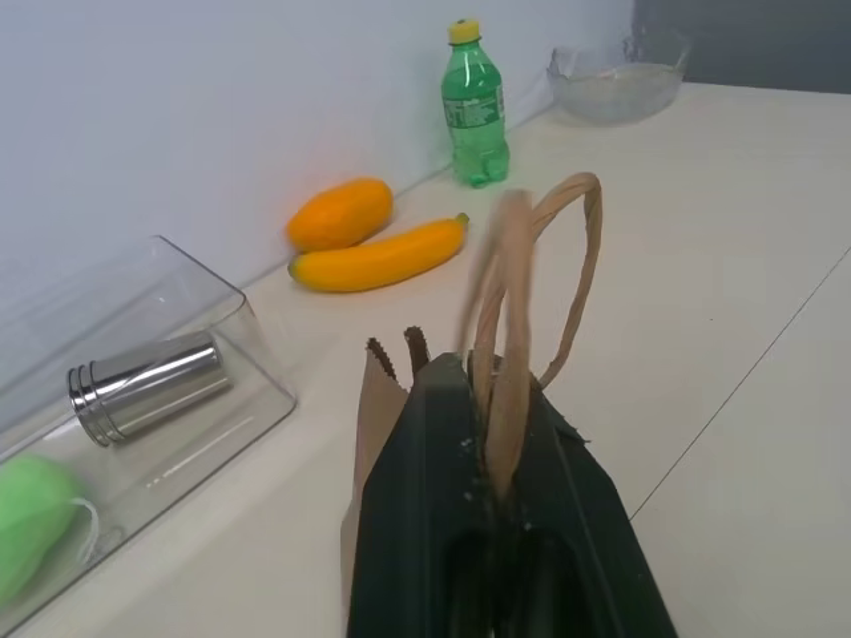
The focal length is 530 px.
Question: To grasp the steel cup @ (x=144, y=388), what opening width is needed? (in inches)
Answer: 2.0 in

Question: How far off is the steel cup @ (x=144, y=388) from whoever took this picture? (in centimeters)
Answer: 35.2 cm

